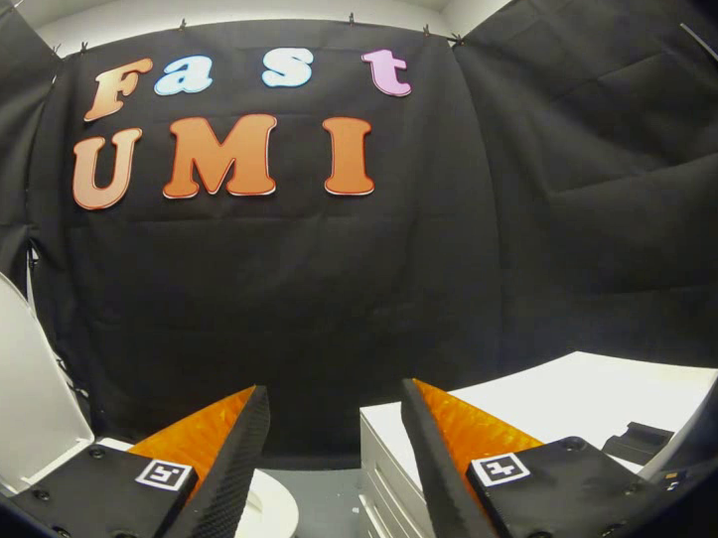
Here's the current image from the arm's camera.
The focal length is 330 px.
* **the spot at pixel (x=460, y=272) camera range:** 120.4 cm
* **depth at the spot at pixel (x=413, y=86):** 118.1 cm
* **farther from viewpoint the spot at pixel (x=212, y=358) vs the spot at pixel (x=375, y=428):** The spot at pixel (x=212, y=358)
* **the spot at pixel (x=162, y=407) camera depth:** 109.2 cm
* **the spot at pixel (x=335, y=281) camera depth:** 112.4 cm
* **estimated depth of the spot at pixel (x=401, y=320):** 117.4 cm
